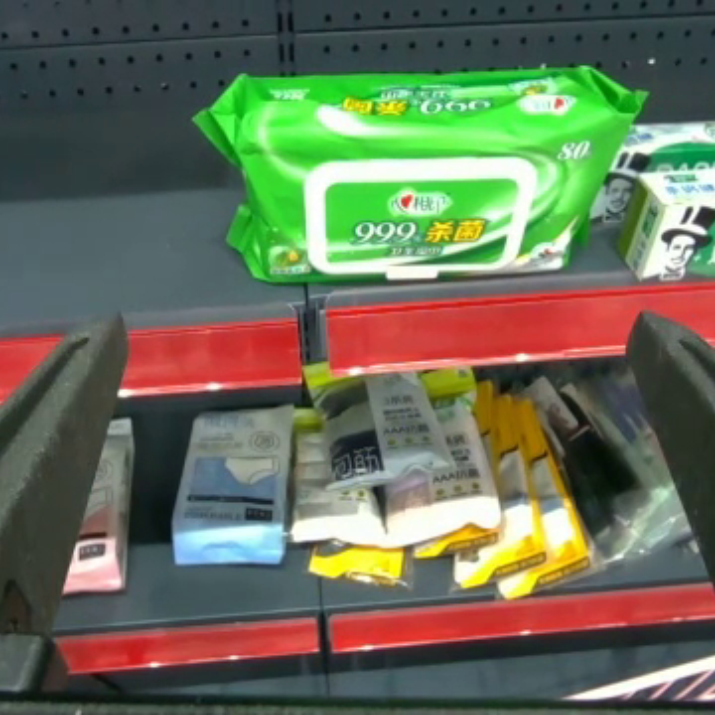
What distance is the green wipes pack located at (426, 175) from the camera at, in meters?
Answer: 0.271 meters
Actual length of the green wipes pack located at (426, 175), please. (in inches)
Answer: 6.1 inches
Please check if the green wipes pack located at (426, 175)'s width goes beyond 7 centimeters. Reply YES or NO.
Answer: YES
